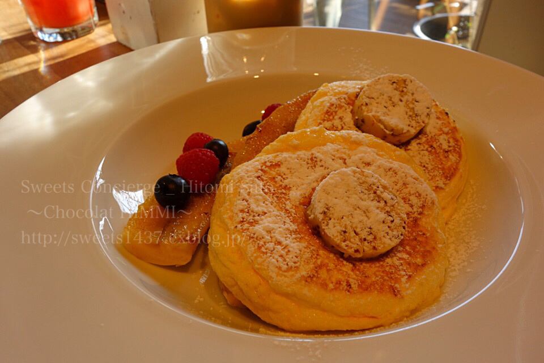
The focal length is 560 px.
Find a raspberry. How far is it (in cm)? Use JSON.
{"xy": [198, 167], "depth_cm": 25.7}
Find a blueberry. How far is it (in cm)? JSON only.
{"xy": [172, 191], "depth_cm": 24.6}
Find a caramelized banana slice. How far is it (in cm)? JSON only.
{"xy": [171, 226], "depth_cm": 24.4}
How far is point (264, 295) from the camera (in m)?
0.202
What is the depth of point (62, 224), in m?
0.213
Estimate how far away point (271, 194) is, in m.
0.223
